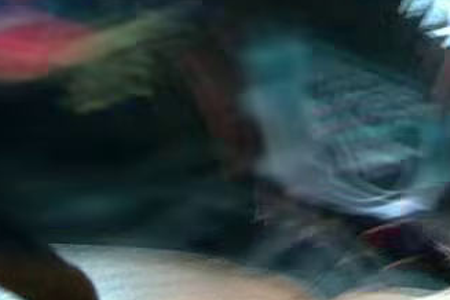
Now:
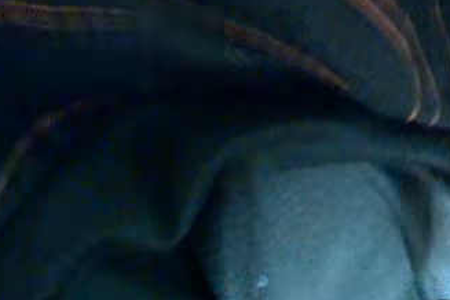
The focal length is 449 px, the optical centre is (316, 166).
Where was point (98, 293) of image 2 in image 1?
moved
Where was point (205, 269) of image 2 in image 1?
moved
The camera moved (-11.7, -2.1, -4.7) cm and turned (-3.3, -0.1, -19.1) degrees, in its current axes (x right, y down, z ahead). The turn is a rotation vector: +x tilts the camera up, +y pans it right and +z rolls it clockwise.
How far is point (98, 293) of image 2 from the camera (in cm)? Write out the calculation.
Match in image 1: it moved, so can't triangulate
Depth by eye ≈ 8.0 cm
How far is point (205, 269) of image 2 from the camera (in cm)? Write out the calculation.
Match in image 1: it moved, so can't triangulate
Depth by eye ≈ 9.0 cm
